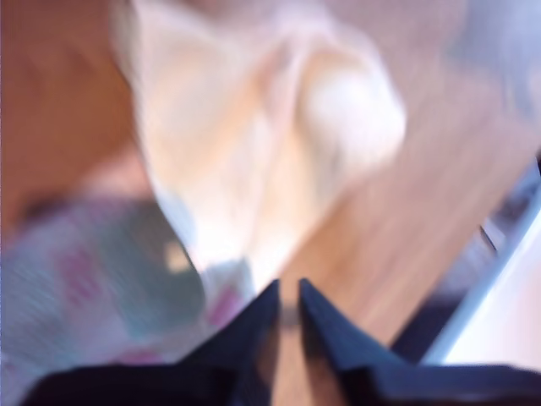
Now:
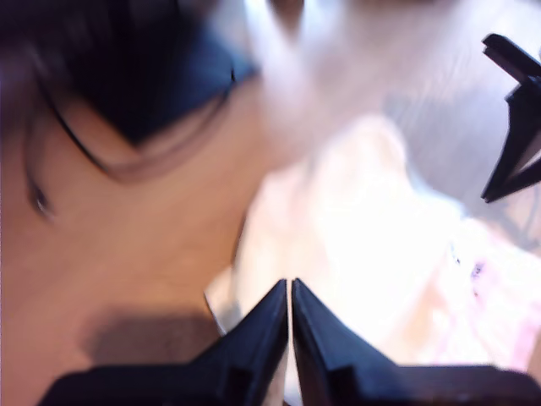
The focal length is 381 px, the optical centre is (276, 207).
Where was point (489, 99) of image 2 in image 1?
out of view
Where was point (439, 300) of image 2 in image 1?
[324, 124]
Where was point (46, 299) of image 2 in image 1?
out of view
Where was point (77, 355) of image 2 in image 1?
out of view
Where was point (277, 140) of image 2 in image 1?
out of view
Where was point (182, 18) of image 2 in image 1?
out of view
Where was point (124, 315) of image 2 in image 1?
out of view
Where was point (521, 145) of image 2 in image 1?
out of view
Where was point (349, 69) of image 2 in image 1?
out of view
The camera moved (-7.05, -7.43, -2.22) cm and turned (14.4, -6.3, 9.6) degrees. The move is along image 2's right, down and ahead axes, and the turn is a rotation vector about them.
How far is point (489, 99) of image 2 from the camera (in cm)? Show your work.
Match in image 1: out of view, so can't triangulate
Depth by eye ≈ 46.9 cm
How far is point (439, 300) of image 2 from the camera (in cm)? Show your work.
Match in image 1: (324, 124)
Lens distortion: small
Corrected for the turn = (324, 124) rotated by (-14.4, 6.3, -9.6) degrees = (359, 210)
Shift in y = 210 − 300 = -90 px
Pixels from centre = 210 − 207 = 3 px
Depth = (focal length × move down − pixels from centre × move ahead) / shift = (381 × (-7.43) − 3 × (-2.22)) / (-90) = (-2830.83 − (-6.66)) / (-90) = -2824.17 / (-90) = 31.4 cm
